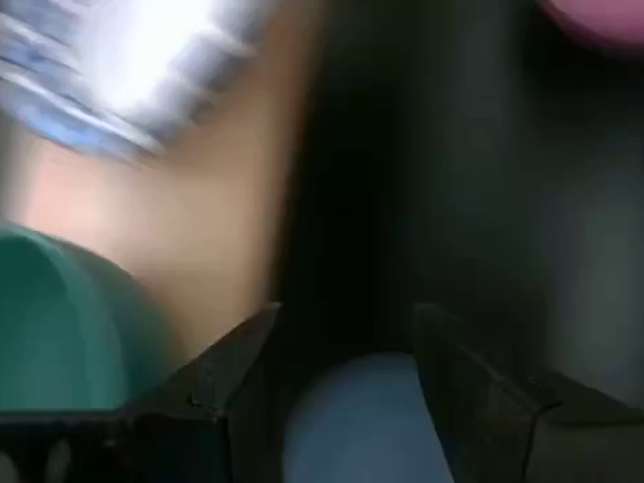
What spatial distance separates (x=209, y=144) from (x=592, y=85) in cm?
26.1

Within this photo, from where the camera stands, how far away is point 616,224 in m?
0.292

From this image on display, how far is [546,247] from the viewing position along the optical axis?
12.11 inches

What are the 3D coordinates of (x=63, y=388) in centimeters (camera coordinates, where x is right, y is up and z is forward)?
(-15.2, -8.7, 24.9)

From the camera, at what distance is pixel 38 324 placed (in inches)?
9.93

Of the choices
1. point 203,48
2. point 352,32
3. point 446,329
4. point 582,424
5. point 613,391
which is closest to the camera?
point 582,424

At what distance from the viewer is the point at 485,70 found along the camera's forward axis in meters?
0.330

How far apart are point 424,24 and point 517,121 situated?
0.109 metres

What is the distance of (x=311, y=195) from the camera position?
37.9cm

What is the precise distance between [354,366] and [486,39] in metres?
0.273

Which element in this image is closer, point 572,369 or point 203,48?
point 203,48

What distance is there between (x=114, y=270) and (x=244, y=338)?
15.0cm

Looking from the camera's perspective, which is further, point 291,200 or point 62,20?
point 291,200

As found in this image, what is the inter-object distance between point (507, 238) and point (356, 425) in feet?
0.589

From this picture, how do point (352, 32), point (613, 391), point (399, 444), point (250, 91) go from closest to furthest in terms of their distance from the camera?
point (250, 91), point (613, 391), point (399, 444), point (352, 32)

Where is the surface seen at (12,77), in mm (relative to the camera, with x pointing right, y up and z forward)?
(-187, 99, 256)

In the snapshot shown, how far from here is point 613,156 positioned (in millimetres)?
295

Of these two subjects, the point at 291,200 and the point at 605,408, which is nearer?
the point at 605,408

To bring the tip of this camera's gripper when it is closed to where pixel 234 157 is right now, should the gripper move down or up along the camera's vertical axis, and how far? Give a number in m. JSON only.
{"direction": "up", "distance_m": 0.066}

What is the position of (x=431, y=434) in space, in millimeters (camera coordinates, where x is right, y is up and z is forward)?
(81, -142, 321)

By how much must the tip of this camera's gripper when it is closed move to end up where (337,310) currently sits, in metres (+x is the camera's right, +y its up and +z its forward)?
(0.006, -0.038, 0.255)

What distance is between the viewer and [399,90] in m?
0.354

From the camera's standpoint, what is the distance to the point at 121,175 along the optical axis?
0.270 meters

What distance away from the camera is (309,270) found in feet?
1.235

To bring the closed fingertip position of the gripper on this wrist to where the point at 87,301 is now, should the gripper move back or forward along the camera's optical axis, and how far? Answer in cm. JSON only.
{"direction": "forward", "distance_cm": 6.7}

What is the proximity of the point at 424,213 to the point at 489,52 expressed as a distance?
0.130 meters

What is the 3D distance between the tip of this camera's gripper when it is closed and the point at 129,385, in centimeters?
11.6
